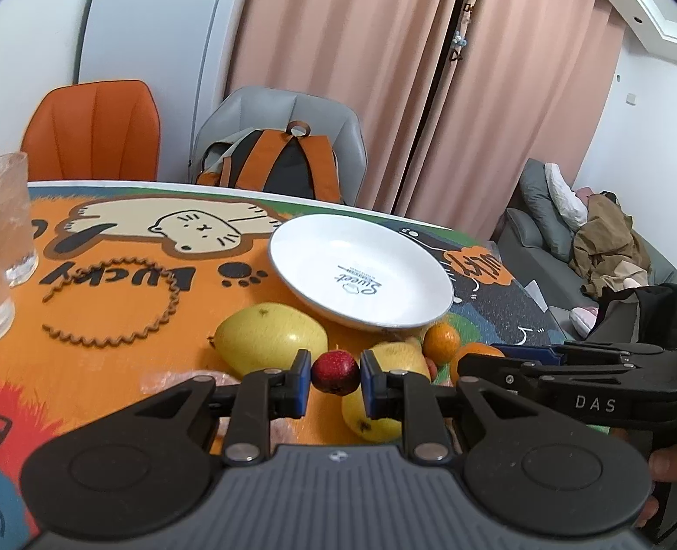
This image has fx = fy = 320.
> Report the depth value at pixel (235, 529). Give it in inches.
1.5
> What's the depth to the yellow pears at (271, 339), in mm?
206
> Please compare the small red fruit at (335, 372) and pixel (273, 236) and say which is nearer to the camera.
small red fruit at (335, 372)
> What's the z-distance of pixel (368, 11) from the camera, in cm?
112.9
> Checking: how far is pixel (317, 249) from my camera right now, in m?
0.386
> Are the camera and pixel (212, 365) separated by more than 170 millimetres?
Yep.
